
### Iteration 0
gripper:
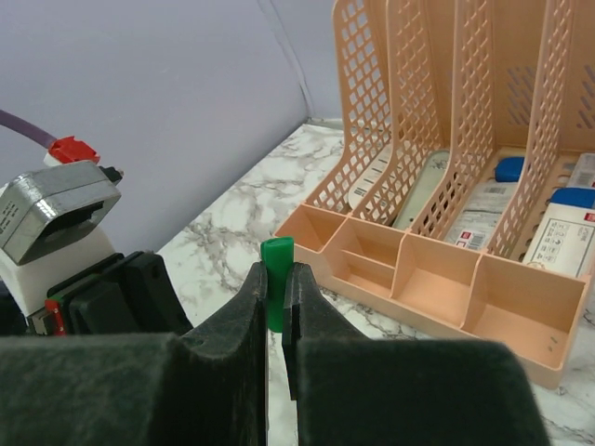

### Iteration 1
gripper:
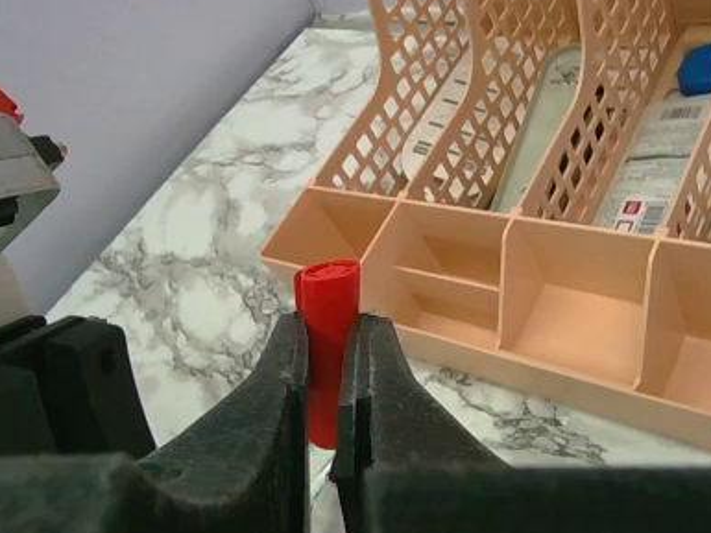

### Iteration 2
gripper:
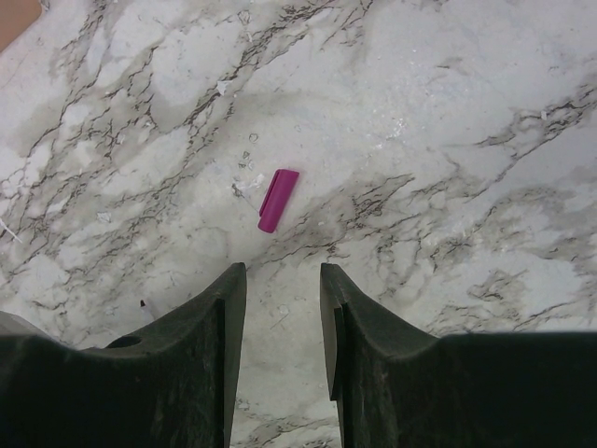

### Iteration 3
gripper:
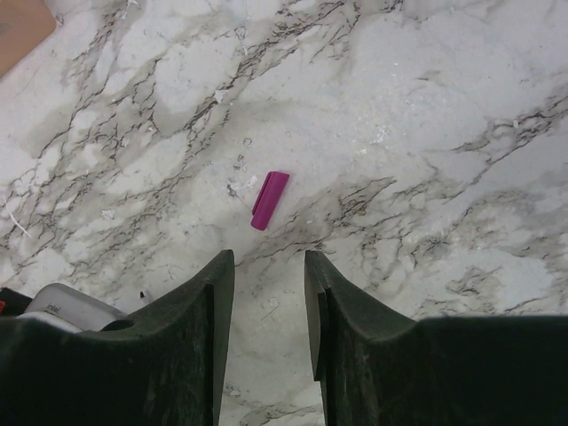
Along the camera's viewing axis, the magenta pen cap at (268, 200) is 9 inches out.
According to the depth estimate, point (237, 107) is 9 inches from the camera.
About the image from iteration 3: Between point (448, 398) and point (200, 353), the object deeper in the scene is point (200, 353).
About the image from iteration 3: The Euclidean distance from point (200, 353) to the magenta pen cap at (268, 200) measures 6 inches.
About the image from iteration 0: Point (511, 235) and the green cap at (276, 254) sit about 15 inches from each other.
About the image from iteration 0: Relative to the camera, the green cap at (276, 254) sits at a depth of 5 inches.
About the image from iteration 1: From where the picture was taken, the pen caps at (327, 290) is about 5 inches away.
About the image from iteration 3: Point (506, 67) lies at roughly 8 inches from the camera.
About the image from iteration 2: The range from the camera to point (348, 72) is 9 inches.
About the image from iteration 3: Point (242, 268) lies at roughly 10 inches from the camera.
